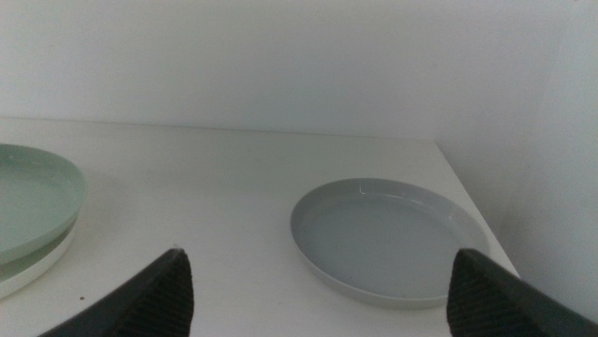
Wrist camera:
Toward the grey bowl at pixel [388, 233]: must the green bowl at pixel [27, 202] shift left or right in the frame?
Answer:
right
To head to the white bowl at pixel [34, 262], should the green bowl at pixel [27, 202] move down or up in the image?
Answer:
down
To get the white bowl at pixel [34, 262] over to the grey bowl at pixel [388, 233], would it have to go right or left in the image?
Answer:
right
